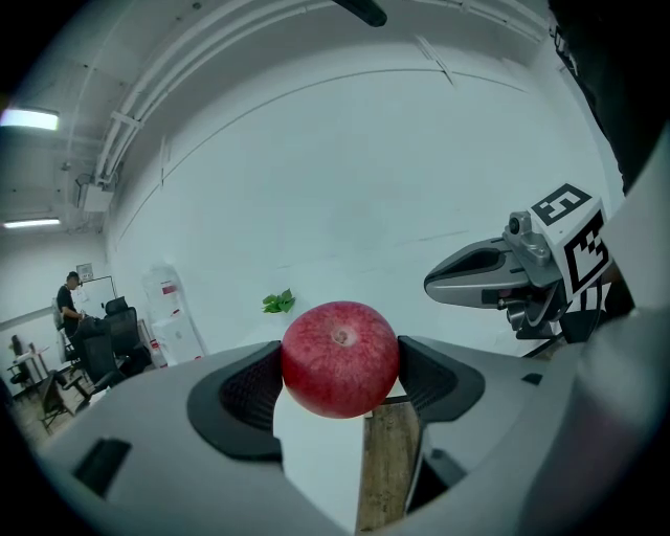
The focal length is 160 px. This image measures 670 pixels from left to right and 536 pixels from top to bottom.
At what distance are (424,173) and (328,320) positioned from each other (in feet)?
2.962

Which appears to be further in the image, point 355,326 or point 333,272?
point 333,272

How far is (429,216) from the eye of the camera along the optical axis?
0.707 meters

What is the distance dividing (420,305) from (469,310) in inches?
12.79

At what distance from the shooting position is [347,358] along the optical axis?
0.218 feet

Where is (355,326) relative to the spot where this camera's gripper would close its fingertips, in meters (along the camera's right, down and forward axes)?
(0.002, -0.023, -0.032)

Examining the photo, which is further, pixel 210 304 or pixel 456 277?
pixel 210 304

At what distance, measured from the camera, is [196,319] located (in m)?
1.053

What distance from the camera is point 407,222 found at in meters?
0.728

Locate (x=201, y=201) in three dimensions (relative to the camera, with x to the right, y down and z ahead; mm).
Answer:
(-973, -471, 884)

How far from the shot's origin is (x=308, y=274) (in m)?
0.839

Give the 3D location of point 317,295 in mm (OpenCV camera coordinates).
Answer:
(-103, 158, 847)

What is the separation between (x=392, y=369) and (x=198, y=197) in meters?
1.439

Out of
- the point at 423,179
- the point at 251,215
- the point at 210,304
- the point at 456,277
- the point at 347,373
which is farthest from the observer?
the point at 210,304

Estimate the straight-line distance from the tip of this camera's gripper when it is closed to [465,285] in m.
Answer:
0.120

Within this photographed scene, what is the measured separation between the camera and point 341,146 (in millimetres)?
712

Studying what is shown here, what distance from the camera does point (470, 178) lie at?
636 millimetres

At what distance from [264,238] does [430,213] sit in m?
0.903

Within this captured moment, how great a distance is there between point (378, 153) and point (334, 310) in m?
0.885

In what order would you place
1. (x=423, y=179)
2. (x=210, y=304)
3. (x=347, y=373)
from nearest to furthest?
1. (x=347, y=373)
2. (x=423, y=179)
3. (x=210, y=304)

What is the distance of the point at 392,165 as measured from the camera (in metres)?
0.695

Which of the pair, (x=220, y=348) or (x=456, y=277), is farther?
(x=220, y=348)

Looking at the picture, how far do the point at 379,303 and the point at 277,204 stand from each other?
0.766 meters

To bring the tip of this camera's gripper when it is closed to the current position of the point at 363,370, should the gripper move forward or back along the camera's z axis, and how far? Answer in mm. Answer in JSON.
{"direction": "back", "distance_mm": 45}

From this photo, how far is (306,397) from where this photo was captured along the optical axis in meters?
0.066

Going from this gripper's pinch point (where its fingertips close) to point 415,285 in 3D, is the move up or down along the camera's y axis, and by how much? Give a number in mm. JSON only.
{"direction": "down", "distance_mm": 42}

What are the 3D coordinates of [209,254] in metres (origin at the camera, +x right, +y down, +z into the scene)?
(-0.884, -0.083, 0.928)
